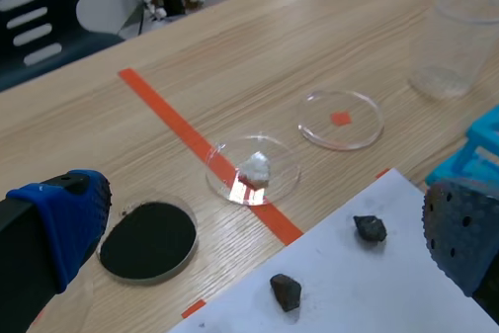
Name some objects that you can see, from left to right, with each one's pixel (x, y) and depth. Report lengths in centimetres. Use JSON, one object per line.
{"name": "petri dish with black powder", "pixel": [152, 239], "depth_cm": 33.2}
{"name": "clear petri dish", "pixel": [222, 163], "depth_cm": 38.9}
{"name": "orange tape strip", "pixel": [269, 214], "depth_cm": 34.6}
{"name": "dark rock", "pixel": [287, 291], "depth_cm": 28.1}
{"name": "clear petri dish", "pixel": [333, 120], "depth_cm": 42.0}
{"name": "orange tape strip", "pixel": [339, 119], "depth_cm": 42.0}
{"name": "dark rock", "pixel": [370, 228], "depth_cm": 31.3}

